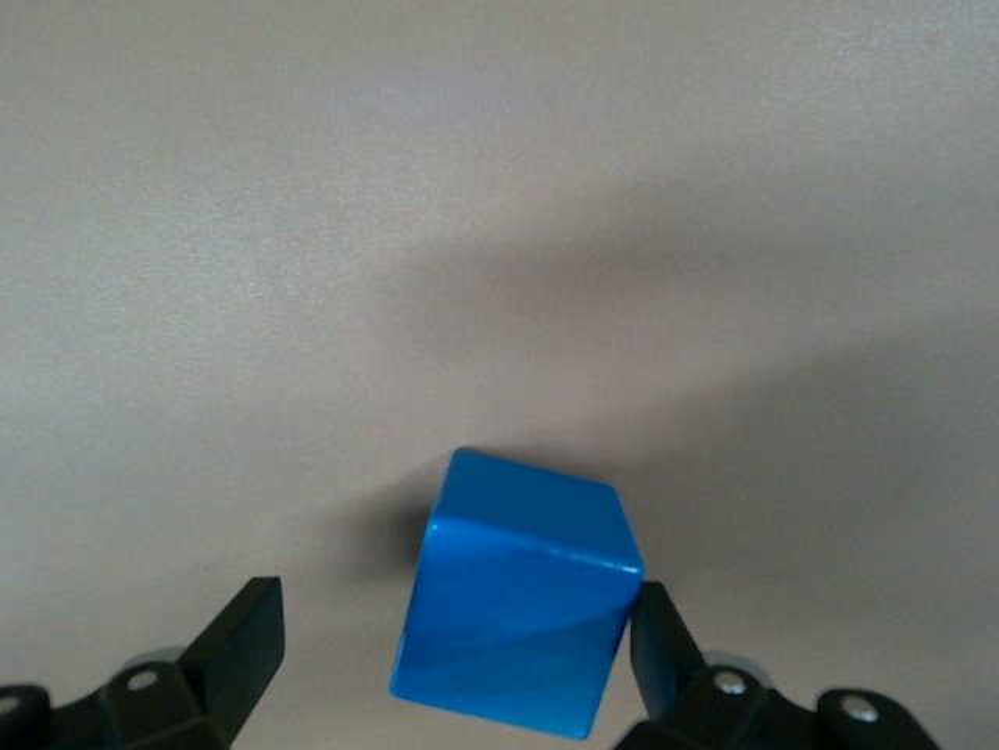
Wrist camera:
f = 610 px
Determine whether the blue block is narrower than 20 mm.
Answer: Nope
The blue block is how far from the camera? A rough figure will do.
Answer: 135 mm
